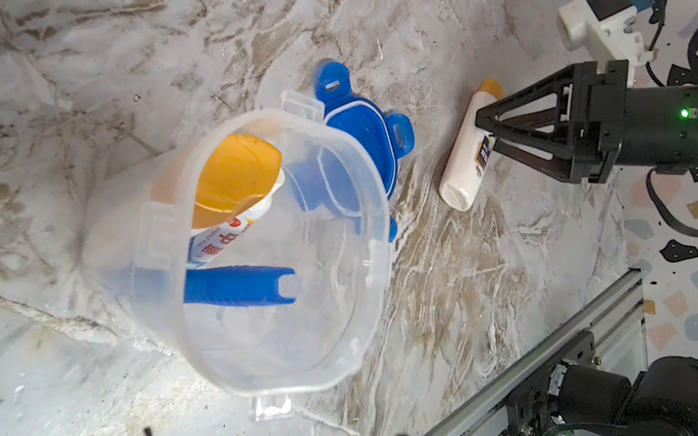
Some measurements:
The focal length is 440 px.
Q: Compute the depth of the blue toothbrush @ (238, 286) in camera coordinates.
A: about 0.16 m
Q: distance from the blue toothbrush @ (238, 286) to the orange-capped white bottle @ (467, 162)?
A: about 0.29 m
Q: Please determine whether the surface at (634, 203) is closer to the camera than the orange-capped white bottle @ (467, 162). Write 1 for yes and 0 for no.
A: 0
